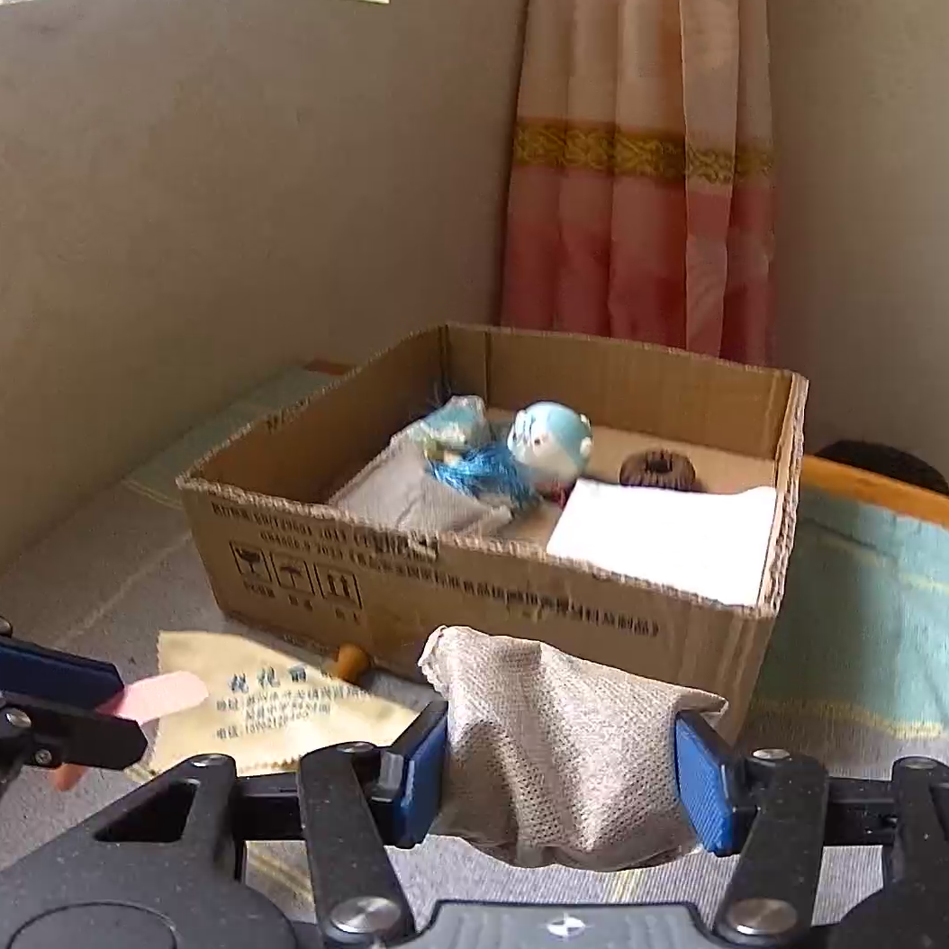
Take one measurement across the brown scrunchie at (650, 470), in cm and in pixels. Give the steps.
Real size ≈ 4.2 cm
Opposite edges: (621, 465), (695, 472)
Size in the image = √((695 - 621)² + (472 - 465)²) = 74 px
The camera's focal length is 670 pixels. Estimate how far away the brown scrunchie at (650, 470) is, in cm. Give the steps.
Depth = focal length · real size / size in the image = 670 · 4.2 / 74 = 38.0 cm
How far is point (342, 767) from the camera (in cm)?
9.5
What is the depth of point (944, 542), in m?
0.378
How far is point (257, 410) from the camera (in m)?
0.480
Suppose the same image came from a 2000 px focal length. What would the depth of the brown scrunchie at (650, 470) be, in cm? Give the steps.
Depth = focal length · real size / size in the image = 2000 · 4.2 / 74 = 113.5 cm
